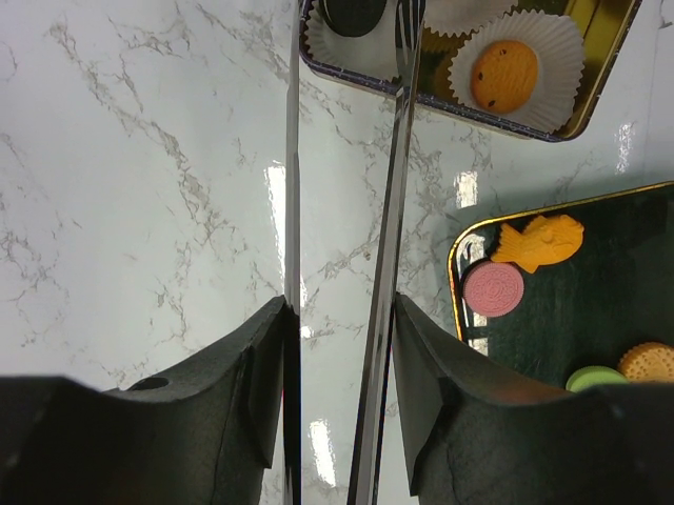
Can you tell how far pixel (x=653, y=67) is from the camera (cm)? Leave out the unit.
Answer:
27
Which is closer to the camera if you compare pixel (x=494, y=376) and pixel (x=432, y=127)?
Answer:
pixel (x=494, y=376)
Can you see whether pixel (x=433, y=299) or pixel (x=223, y=435) is farther from the camera?
Answer:
pixel (x=433, y=299)
What's the z-distance of pixel (x=656, y=298) from the camera (cm)? Leave out the unit.
Answer:
31
Kindly provide the distance between pixel (x=432, y=127) and pixel (x=494, y=376). (in cm) Leave out the unit.
Answer:
24
For this image, determine the depth of pixel (x=55, y=183). (in cm) Leave out the unit.
Answer:
30
